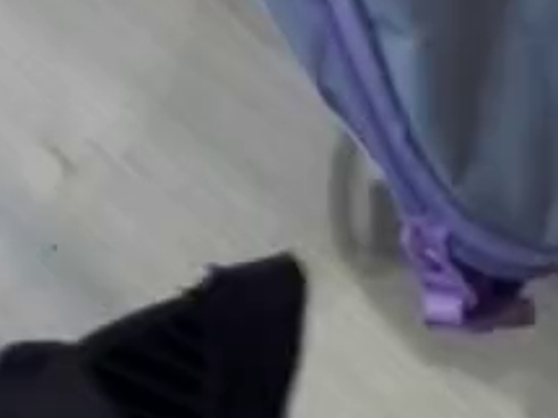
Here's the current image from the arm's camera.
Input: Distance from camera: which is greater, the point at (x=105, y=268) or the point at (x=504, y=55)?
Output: The point at (x=105, y=268) lies farther out.
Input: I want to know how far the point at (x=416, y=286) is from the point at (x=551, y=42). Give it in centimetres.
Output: Around 11 cm.
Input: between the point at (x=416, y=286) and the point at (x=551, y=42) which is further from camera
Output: That would be the point at (x=416, y=286).
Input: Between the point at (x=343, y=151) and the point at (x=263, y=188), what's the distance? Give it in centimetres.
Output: Roughly 3 cm in a straight line.
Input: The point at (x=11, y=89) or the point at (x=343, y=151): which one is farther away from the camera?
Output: The point at (x=11, y=89), it's more distant.
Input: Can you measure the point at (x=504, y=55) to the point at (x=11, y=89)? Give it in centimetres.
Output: It comes to 19 cm.
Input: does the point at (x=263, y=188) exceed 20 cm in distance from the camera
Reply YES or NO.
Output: YES
